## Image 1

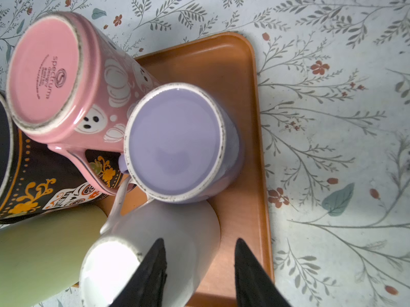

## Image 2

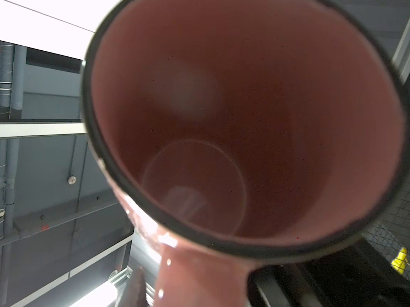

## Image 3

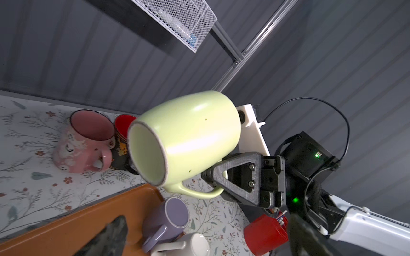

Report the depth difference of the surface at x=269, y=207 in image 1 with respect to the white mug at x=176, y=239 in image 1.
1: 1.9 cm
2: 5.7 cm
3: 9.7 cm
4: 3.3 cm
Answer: 2
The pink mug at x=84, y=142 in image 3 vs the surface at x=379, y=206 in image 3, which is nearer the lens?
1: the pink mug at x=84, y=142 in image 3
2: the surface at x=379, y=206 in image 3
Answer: 1
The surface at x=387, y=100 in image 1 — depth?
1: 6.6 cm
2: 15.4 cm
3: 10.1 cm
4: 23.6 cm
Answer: 2
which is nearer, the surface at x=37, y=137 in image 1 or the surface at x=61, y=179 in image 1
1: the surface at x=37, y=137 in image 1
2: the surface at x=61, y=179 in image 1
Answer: 1
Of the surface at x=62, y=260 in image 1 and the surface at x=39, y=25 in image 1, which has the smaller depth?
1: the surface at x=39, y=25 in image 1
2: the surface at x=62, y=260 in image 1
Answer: 1
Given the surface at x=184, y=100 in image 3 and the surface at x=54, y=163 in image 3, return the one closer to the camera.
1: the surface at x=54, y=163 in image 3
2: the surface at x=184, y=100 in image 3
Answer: 2
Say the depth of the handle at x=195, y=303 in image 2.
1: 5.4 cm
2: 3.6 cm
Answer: 1
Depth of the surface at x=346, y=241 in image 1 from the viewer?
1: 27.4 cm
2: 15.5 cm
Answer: 2
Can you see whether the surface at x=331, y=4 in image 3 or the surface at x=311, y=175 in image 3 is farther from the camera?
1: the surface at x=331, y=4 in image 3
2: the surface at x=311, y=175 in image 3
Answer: 1
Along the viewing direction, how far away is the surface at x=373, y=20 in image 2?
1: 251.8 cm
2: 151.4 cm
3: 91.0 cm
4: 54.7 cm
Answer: 4
